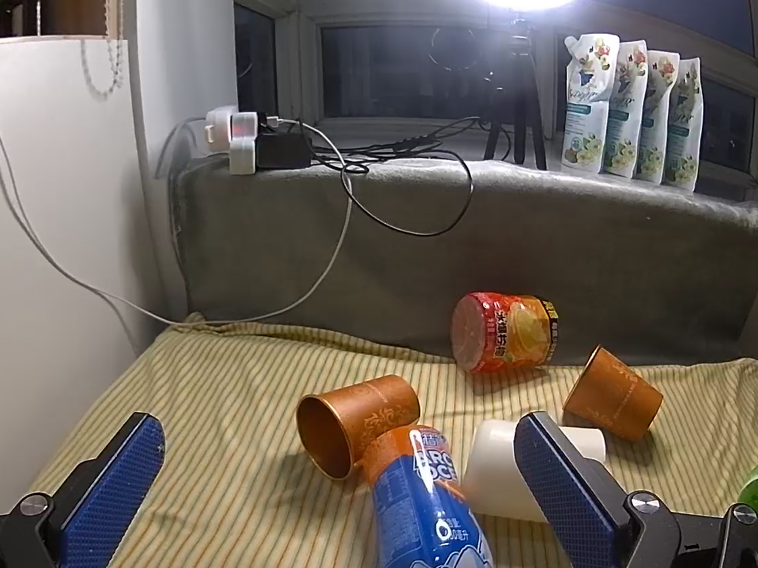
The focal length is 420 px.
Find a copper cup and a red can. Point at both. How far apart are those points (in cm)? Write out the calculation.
Copper cup: at (342, 417), depth ≈ 29.0 cm
Red can: at (496, 331), depth ≈ 38.3 cm
Offset across the image ≈ 15.8 cm
Depth offset = 38.3 - 29.0 = 9.3 cm
Distance = √(offset across the image² + depth offset²) = √(15.8² + 9.3²) = 18.3 cm
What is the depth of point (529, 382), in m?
0.402
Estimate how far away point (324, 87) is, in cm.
113.8
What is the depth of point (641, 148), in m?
0.514
